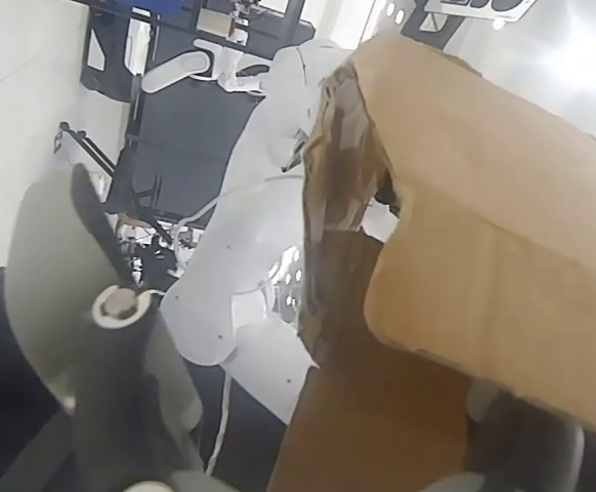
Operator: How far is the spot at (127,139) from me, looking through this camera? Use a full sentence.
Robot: From the viewpoint of this photo, the spot at (127,139) is 3.95 meters away.
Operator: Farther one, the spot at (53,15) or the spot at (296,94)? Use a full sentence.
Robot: Comparing the spot at (296,94) and the spot at (53,15), the more distant object is the spot at (53,15).
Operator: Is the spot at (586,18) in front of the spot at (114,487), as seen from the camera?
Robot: no
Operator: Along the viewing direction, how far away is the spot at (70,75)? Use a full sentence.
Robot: The spot at (70,75) lies at roughly 2.93 meters from the camera.
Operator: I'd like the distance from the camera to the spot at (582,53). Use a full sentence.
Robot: Measured from the camera, the spot at (582,53) is 5.74 meters away.
